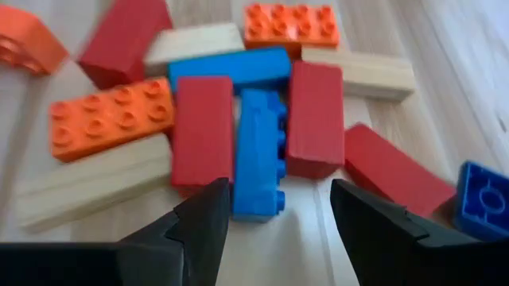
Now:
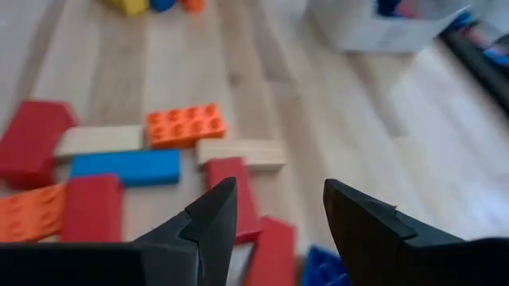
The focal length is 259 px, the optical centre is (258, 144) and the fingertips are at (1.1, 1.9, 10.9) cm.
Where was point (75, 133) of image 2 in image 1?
[167, 36]
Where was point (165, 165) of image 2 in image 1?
[270, 67]
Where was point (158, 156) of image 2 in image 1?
[262, 57]
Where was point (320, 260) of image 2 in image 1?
[480, 182]
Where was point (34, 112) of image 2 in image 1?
[131, 5]
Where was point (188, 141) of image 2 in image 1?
[293, 44]
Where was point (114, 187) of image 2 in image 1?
[227, 90]
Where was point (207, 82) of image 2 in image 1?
out of view
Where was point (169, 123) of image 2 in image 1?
[269, 20]
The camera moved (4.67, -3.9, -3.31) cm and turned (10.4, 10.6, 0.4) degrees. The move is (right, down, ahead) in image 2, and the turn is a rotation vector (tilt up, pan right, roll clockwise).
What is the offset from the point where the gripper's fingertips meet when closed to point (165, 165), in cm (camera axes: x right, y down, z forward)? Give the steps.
In image 1: (270, 67)
Lens distortion: small
With the camera's turn undone = (270, 67) rotated by (-10.4, -10.6, -0.4) degrees = (222, 116)
Parallax in x = 222 − 165 = 57 px
Pixels from centre = 222 − 258 = -36 px
Depth = (focal length × move right − pixels from centre × move ahead) ÷ parallax = (259 × 4.67 − (-36) × (-3.31)) ÷ 57 = (1209.53 − 119.16) ÷ 57 = 1090.37 ÷ 57 = 19.1 cm
Right of the camera = (x − centre x) × depth ÷ focal length = (165 − 258) × 19.1 ÷ 259 = -6.9 cm
Down from the camera = (y − centre y) × depth ÷ focal length = (165 − 144) × 19.1 ÷ 259 = 1.5 cm
Offset = (right, down, depth) − fingertips = (-6.9, 1.5, 19.1) − (1.1, 1.9, 10.9) = (-8.0, -0.4, 8.2) cm
Between the fingers? no
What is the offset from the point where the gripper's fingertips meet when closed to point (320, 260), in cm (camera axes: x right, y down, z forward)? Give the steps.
In image 1: (480, 182)
Lens distortion: small
With the camera's turn undone = (480, 182) rotated by (-10.4, -10.6, -0.4) degrees = (415, 223)
Parallax in x = 415 − 320 = 95 px
Pixels from centre = 415 − 258 = 157 px
Depth = (focal length × move right − pixels from centre × move ahead) ÷ parallax = (259 × 4.67 − 157 × (-3.31)) ÷ 95 = (1209.53 − (-519.67)) ÷ 95 = 1729.2 ÷ 95 = 18.2 cm
Right of the camera = (x − centre x) × depth ÷ focal length = (320 − 258) × 18.2 ÷ 259 = 4.4 cm
Down from the camera = (y − centre y) × depth ÷ focal length = (260 − 144) × 18.2 ÷ 259 = 8.2 cm
Offset = (right, down, depth) − fingertips = (4.4, 8.2, 18.2) − (1.1, 1.9, 10.9) = (3.3, 6.3, 7.3) cm
Between the fingers? no
